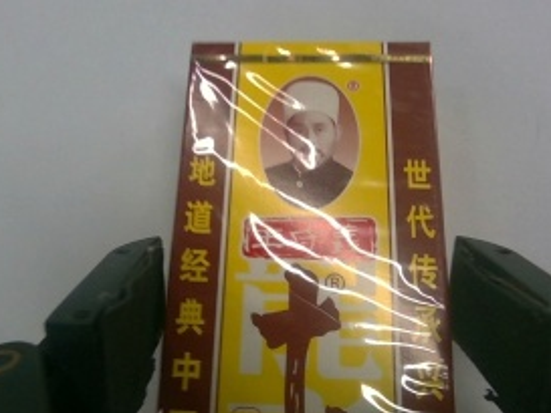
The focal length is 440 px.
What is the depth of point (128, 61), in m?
0.139
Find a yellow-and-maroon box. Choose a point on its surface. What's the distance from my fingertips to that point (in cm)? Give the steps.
Where the fingertips would meet: pixel (304, 267), depth ≈ 11.2 cm
Yellow-and-maroon box: pixel (307, 397), depth ≈ 7.7 cm
Ahead = object depth − fingertip depth = 7.7 − 11.2 = -3.5 cm
Right of the fingertips ≈ -0.2 cm
Down from the fingertips ≈ 2.1 cm
Straight-line distance = √(ahead² + right² + down²) = √((-3.5)² + (-0.2)² + 2.1²) = 4.1 cm
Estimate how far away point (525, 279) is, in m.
0.072
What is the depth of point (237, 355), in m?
0.079
